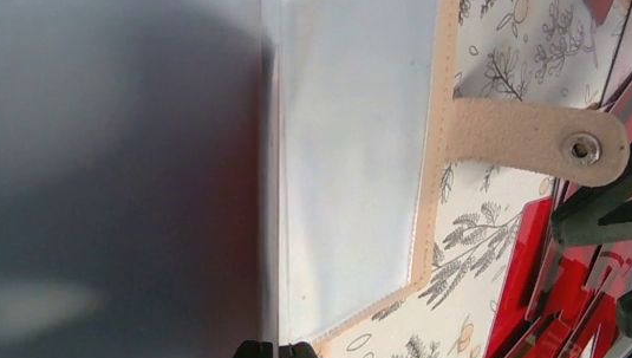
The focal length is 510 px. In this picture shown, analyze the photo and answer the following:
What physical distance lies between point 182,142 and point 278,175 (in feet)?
0.082

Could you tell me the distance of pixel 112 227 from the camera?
93mm

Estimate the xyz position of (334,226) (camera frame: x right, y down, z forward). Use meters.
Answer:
(0.005, 0.012, 0.134)

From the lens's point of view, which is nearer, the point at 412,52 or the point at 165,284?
the point at 165,284

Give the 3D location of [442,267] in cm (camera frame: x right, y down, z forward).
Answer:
(4.6, 3.3, 19.4)

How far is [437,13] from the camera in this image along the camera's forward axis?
0.141 meters

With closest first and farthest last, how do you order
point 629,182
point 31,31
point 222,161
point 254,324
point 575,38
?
point 31,31 → point 222,161 → point 254,324 → point 629,182 → point 575,38

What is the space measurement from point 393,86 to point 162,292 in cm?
7.6

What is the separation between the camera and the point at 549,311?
27.4cm

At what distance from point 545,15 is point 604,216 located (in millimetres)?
73

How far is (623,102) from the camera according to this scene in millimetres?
257

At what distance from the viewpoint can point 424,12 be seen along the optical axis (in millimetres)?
136

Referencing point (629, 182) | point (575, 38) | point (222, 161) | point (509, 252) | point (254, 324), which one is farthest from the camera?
point (509, 252)

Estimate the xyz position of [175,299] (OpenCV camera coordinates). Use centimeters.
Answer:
(-3.1, 2.6, 10.9)

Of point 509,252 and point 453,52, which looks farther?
point 509,252

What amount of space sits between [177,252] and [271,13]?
0.053 meters

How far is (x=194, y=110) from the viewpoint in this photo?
0.097m

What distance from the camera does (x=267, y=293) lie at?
0.121 m

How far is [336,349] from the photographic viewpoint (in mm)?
163

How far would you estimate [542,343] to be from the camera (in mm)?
286

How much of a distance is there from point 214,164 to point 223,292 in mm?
32

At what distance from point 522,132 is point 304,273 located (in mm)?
74

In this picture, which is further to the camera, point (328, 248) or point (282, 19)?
point (328, 248)
